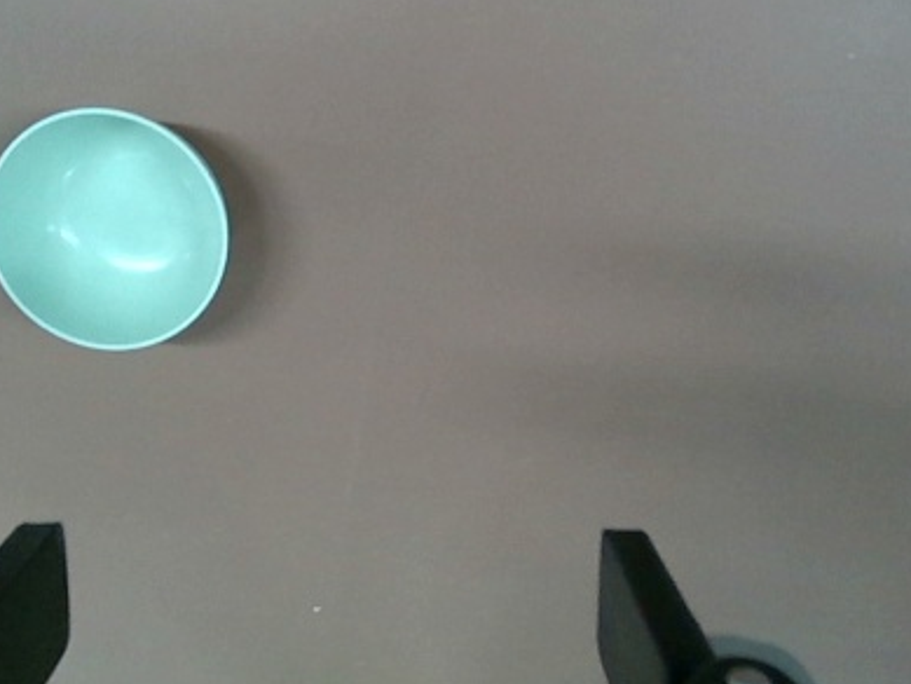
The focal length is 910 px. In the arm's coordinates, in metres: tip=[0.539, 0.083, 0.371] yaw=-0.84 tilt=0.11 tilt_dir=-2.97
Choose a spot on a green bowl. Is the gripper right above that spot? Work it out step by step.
Green bowl: pixel (106, 221)
Where the gripper would land: (412, 189)
Gap right in the picture ≈ -0.182 m
Gap up in the picture ≈ -0.017 m
Picture right, in the arm's axes = (cos(yaw), sin(yaw)) = (cos(-0.84), sin(-0.84)) = (0.667, -0.745)
Picture up, in the arm's axes = (-sin(yaw), cos(yaw)) = (0.745, 0.667)
Move = gap right * picture right + gap up * picture up = -0.182 * (0.667, -0.745) + (-0.017) * (0.745, 0.667) = (-0.134, 0.124) m
Goal = tip + move = (0.539, 0.083) + (-0.134, 0.124) = (0.405, 0.207) m
Distance to move = sqrt((-0.134)^2 + 0.124^2) = 0.183 m
Lined up (within 0.02 m)? 0.183 >= 0.02, so no
